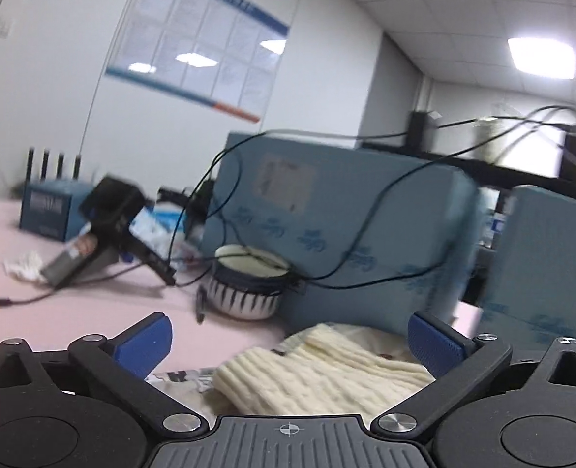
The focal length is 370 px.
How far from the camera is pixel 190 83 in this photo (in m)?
2.009

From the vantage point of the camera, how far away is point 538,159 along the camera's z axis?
309.9cm

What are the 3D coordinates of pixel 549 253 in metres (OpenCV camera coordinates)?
(0.271, 0.022, 0.312)

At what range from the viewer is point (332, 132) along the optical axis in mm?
3046

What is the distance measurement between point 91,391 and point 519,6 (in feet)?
9.857

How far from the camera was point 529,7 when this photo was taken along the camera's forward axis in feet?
5.991

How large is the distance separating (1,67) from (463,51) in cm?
369.7

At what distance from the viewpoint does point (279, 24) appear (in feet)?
7.548

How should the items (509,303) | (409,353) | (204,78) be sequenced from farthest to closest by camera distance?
(204,78) → (409,353) → (509,303)

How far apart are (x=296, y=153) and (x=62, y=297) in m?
0.401

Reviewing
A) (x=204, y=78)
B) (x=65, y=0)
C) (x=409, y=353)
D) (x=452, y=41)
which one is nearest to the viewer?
(x=409, y=353)

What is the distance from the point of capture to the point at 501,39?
8.069 feet

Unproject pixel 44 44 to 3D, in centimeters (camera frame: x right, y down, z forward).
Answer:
(-118.8, -90.8, 131.4)

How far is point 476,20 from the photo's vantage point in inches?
92.49

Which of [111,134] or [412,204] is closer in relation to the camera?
[412,204]

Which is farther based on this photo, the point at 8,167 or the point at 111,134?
the point at 111,134

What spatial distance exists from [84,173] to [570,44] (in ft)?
11.576

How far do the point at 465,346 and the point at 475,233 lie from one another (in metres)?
0.367

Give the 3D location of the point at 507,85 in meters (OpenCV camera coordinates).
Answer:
(2.420, -1.624, 3.280)

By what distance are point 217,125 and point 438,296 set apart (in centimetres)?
206.8

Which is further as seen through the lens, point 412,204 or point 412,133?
point 412,133

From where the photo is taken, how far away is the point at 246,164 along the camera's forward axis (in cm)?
64.7

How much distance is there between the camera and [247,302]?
490 mm
